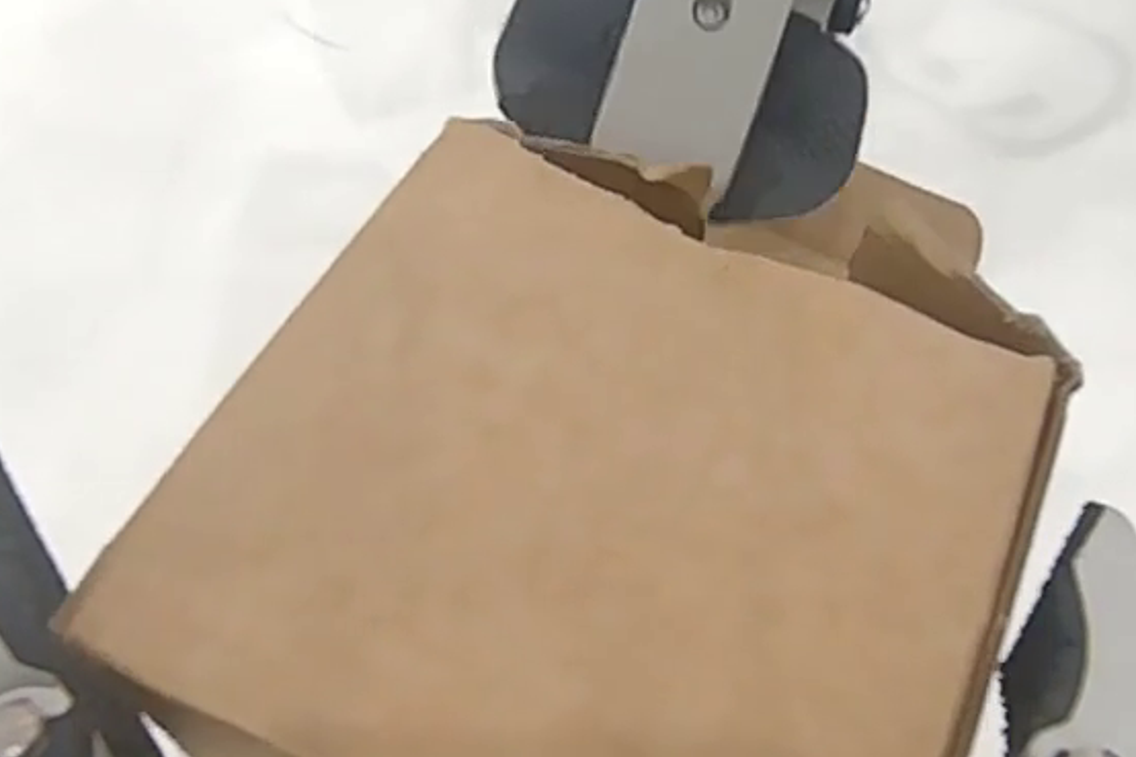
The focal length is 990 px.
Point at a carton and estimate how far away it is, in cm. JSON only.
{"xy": [583, 540], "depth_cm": 9.7}
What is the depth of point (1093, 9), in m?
0.28
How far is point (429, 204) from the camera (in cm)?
12.2
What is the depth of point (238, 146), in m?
0.24
